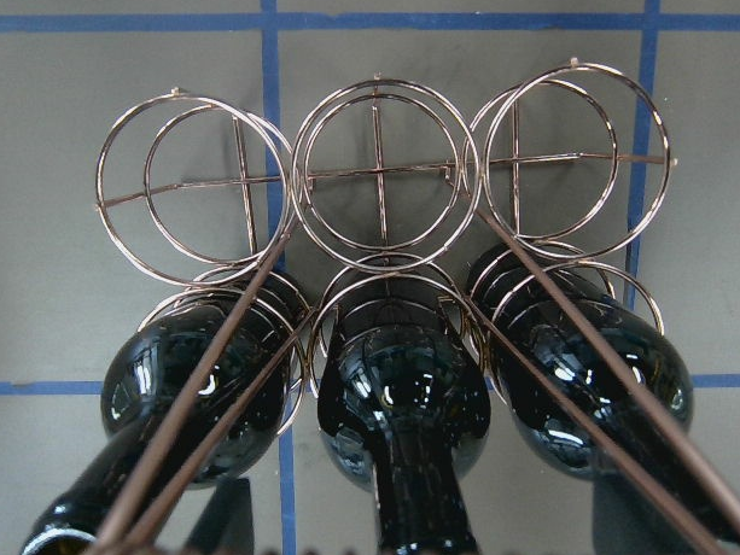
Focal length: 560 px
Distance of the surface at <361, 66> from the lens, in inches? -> I'd estimate 13.7 in.
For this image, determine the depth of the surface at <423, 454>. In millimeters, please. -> I'd estimate 176 mm.
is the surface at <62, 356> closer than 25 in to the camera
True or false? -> true
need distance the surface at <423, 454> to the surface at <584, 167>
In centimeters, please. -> ~25.6 cm
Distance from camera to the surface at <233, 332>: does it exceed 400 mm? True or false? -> false
